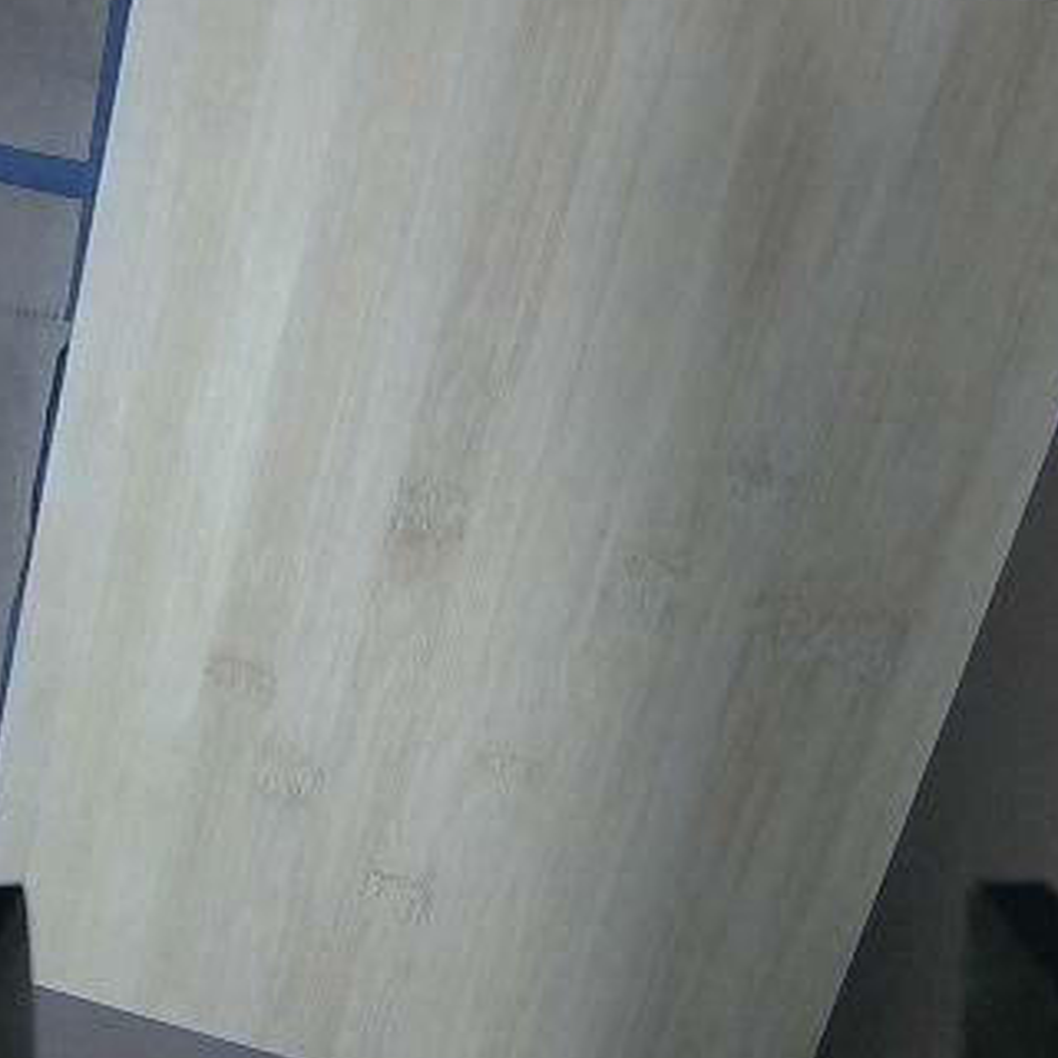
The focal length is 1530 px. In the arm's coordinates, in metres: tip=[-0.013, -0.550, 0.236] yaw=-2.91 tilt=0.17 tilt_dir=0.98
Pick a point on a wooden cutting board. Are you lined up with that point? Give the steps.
Wooden cutting board: pixel (590, 312)
Going straight down, the gripper lands at: (538, 394)
Error right in the image ≈ 0.012 m
Error up in the image ≈ 0.021 m
Image right, in the arm's axes = (cos(yaw), sin(yaw)) = (cos(-2.91), sin(-2.91)) = (-0.973, -0.230)
Image up, in the arm's axes = (-sin(yaw), cos(yaw)) = (0.230, -0.973)
Move = error right · image right + error up · image up = 0.012 · (-0.973, -0.230) + 0.021 · (0.230, -0.973) = (-0.007, -0.023) m
Goal = tip + move = (-0.013, -0.550) + (-0.007, -0.023) = (-0.020, -0.573) m
Length of the move = √((-0.007)² + (-0.023)²) = 0.024 m
Lined up (within 0.02 m)? 0.024 ≥ 0.02, so no
